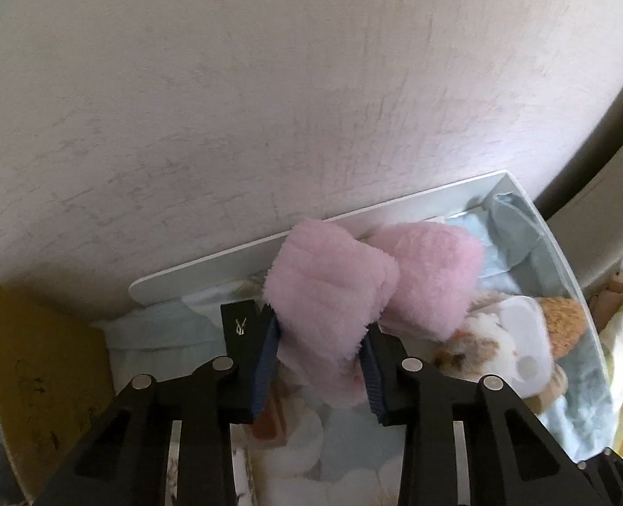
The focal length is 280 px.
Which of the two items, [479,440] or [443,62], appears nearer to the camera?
[479,440]

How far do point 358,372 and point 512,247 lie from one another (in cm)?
17.5

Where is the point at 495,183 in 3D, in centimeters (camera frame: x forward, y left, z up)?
(18.6, -15.1, 5.9)

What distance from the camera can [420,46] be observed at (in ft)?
0.272

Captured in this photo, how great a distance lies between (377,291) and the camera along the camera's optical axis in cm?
10.5

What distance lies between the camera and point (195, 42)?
6.5 centimetres

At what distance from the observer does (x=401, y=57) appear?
0.087 m

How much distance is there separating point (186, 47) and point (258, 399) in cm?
11.4

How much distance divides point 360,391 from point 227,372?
67mm

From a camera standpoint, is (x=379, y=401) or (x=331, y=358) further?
(x=331, y=358)

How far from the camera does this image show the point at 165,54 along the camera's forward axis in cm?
6.5

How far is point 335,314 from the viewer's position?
0.101 m

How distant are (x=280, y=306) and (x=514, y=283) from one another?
193mm

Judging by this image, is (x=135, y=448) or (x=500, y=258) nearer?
(x=135, y=448)

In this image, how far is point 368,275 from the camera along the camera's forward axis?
0.345 ft

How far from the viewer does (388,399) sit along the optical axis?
66 mm

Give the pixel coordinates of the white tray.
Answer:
(210, 265)

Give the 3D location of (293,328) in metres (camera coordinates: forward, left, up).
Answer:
(0.107, 0.007, -0.030)
